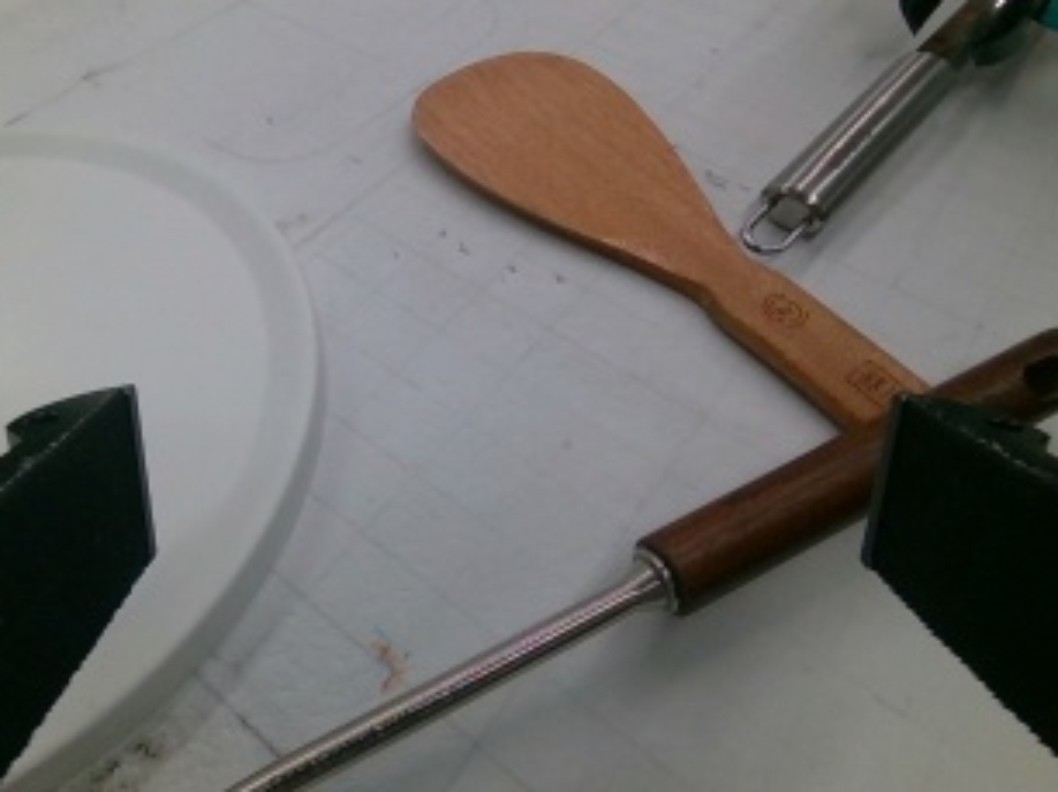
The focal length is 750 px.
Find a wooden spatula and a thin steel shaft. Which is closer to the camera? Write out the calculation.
Wooden spatula: pixel (527, 119), depth ≈ 25.9 cm
Thin steel shaft: pixel (509, 658), depth ≈ 14.4 cm
Depths: 14.4 < 25.9
Answer: thin steel shaft
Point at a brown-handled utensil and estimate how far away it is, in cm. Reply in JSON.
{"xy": [724, 541], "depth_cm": 14.8}
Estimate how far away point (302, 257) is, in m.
0.23
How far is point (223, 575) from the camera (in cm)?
15.6
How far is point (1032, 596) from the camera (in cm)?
7.1
